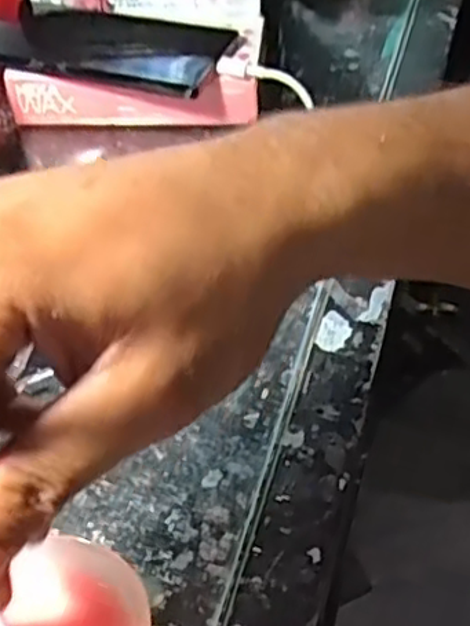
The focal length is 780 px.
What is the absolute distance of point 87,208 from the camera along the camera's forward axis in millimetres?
180

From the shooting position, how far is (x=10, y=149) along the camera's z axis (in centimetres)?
51.6

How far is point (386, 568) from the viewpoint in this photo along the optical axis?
1108mm

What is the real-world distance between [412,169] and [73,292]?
101 millimetres

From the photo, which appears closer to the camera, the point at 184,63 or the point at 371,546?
the point at 184,63

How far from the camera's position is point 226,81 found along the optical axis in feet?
1.616

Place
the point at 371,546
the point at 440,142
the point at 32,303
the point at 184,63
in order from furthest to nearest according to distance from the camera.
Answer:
the point at 371,546, the point at 184,63, the point at 440,142, the point at 32,303

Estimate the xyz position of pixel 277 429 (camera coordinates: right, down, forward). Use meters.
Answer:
(0.018, 0.051, 0.334)

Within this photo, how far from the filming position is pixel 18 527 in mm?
173

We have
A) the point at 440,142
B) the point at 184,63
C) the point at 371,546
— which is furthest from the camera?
the point at 371,546

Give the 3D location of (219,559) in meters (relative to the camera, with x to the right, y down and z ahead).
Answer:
(-0.006, 0.094, 0.286)

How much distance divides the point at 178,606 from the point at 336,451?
0.094 metres

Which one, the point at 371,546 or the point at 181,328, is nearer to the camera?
the point at 181,328

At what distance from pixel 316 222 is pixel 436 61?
0.405 metres

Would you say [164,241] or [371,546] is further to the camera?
[371,546]

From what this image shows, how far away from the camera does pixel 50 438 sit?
17.7cm

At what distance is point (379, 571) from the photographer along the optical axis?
1106 mm

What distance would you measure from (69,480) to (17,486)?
0.038 feet

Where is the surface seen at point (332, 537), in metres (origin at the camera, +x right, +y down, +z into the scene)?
(0.038, 0.087, 0.292)

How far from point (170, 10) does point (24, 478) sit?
1.443ft

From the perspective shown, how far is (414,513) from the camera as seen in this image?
1188 millimetres

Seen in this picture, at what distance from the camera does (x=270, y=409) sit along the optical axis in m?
0.343

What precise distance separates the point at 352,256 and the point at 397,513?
3.399ft
